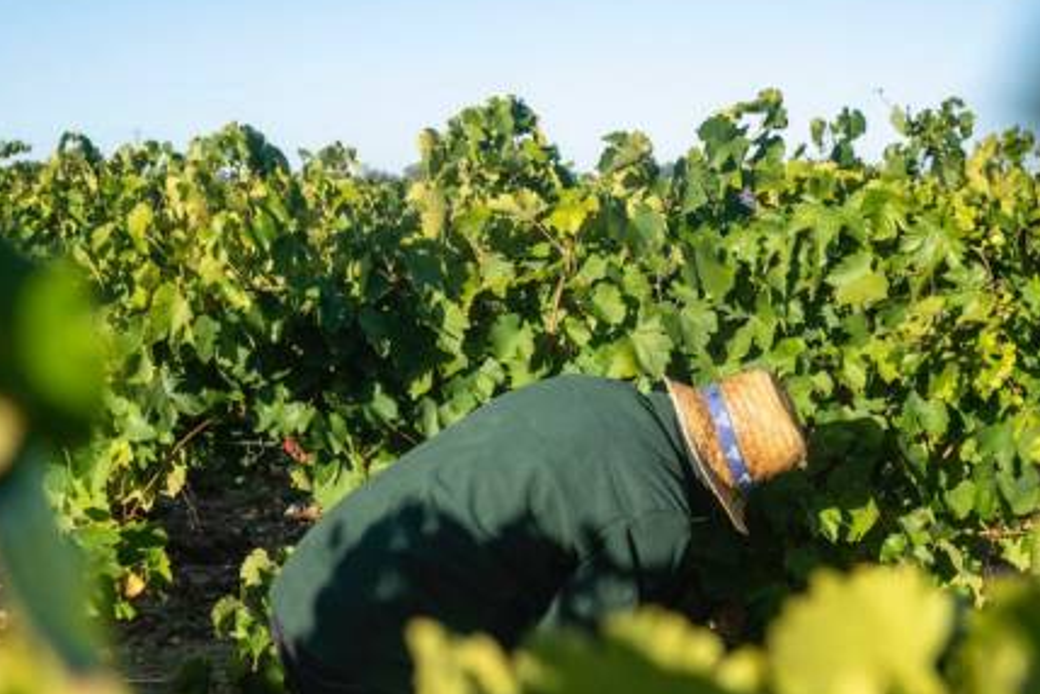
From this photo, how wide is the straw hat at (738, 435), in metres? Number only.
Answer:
0.260
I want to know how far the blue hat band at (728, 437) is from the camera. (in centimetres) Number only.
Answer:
324.1
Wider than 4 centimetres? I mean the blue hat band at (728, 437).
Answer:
No
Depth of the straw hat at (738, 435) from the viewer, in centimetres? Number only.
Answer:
324.1
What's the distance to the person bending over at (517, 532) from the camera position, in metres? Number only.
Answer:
3.048
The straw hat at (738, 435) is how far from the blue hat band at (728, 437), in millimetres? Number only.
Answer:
17
